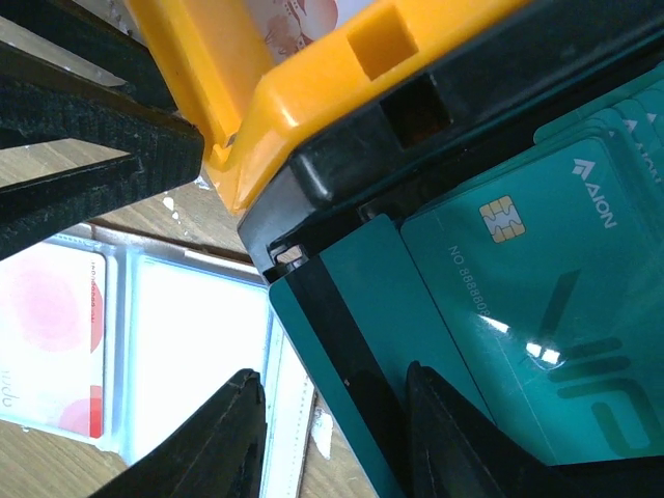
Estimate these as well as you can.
Forward distance along the tool axis, fingertips to the teal credit card @ column 541, row 267 in millimetres? Return JSON.
Answer: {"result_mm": 19}
Could you work out how far sideways the hand has to go to line up with the teal credit card @ column 541, row 267 in millimetres? Return JSON. Positive means right.
Answer: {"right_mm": 52}
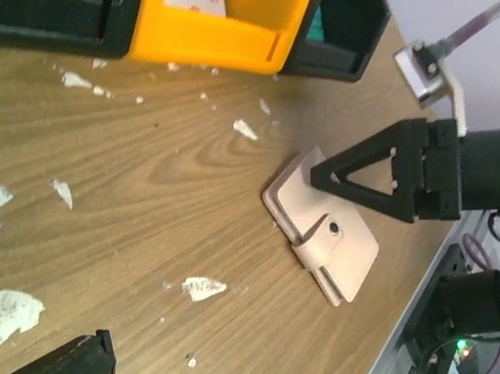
Forward distance along the tool axis, fingertips to the card holder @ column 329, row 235 in millimetres? Return JSON.
Answer: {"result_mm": 216}
Could you work out how far sideways the hand has to go to line up with the card holder in millimetres? Return JSON. Use signs: + is right.
Answer: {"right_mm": 11}
